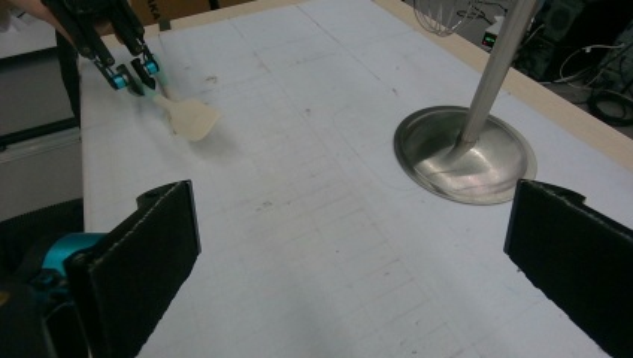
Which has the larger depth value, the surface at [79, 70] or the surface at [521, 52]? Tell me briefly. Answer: the surface at [521, 52]
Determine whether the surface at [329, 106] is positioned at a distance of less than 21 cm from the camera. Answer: no
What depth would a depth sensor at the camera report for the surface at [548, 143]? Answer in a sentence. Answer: I'd say 35.5 cm.
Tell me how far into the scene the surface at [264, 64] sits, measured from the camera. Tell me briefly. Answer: About 47.6 cm from the camera.
